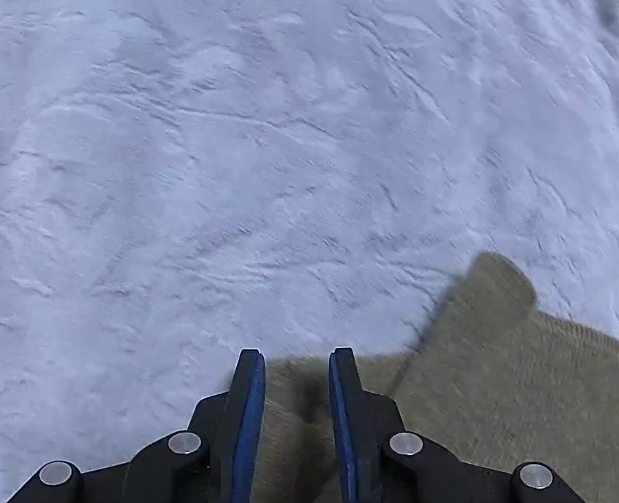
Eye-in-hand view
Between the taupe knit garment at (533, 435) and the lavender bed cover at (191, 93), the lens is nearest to the taupe knit garment.
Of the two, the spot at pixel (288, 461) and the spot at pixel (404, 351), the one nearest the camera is the spot at pixel (288, 461).
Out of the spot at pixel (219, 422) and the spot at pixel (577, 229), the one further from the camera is the spot at pixel (577, 229).
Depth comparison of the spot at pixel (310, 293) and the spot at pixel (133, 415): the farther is the spot at pixel (310, 293).
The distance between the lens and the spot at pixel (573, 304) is 186 millimeters.
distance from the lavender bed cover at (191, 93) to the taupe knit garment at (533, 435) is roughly 211 millimeters
